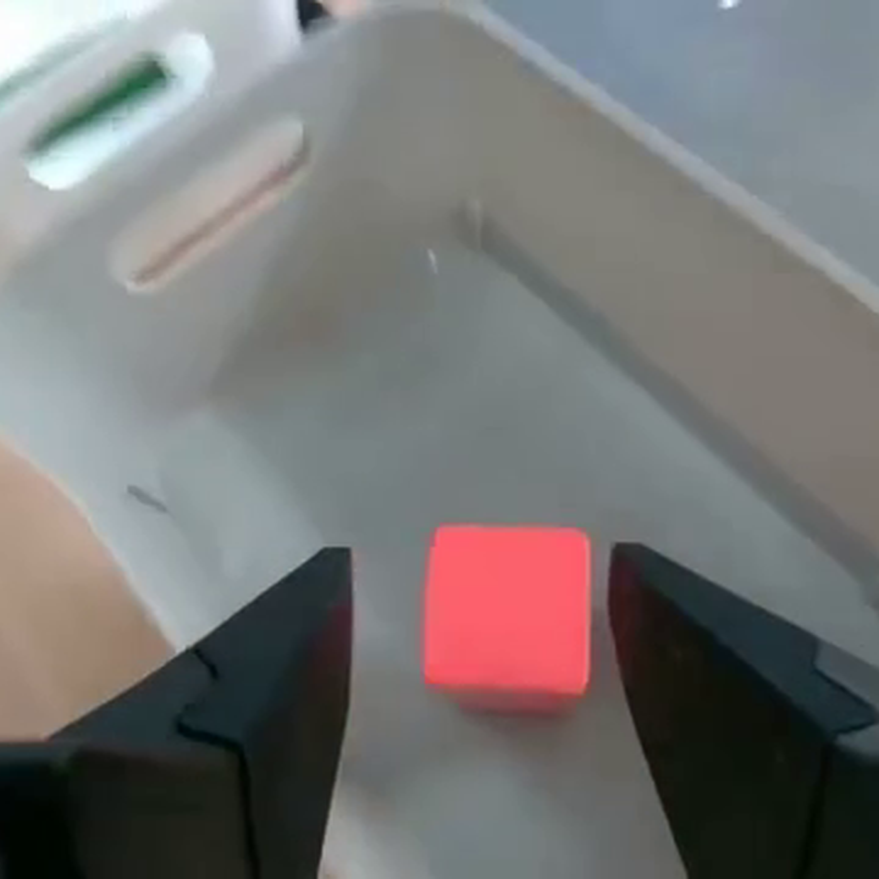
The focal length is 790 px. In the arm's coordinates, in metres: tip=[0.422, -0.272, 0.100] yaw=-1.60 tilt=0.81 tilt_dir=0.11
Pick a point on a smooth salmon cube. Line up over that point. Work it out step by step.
Smooth salmon cube: pixel (509, 614)
Spot straight below the gripper: (499, 634)
Error right in the image ≈ 0.002 m
Error up in the image ≈ 0.003 m
Image right, in the arm's axes = (cos(yaw), sin(yaw)) = (cos(-1.60), sin(-1.60)) = (-0.029, -1.000)
Image up, in the arm's axes = (-sin(yaw), cos(yaw)) = (1.000, -0.029)
Move = error right × image right + error up × image up = 0.002 × (-0.029, -1.000) + 0.003 × (1.000, -0.029) = (0.003, -0.002) m
Goal = tip + move = (0.422, -0.272) + (0.003, -0.002) = (0.425, -0.274) m
Distance to move = √(0.003² + (-0.002)²) = 0.004 m
Lined up before the move (within 0.02 m)? 0.004 < 0.02, so yes
